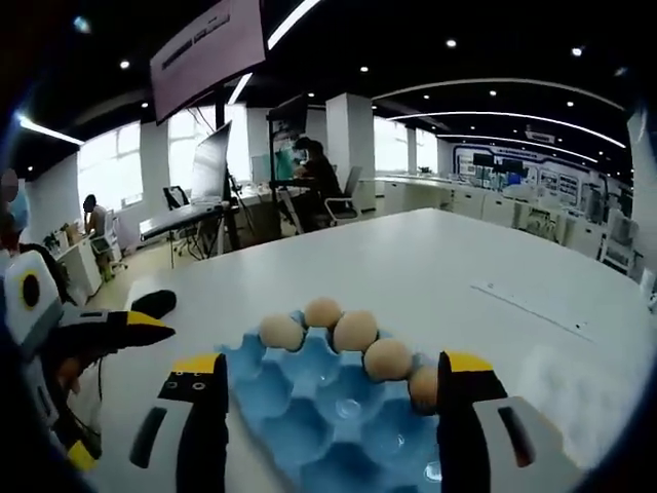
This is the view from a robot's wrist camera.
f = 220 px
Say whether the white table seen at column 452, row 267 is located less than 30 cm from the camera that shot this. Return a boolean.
false
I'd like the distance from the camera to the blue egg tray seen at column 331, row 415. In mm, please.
124 mm
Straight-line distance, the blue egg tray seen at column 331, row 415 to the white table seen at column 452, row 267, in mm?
379 mm
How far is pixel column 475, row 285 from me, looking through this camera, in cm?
32.9 cm
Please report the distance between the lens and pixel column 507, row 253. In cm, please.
44.8 cm
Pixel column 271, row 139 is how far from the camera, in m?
1.569 m
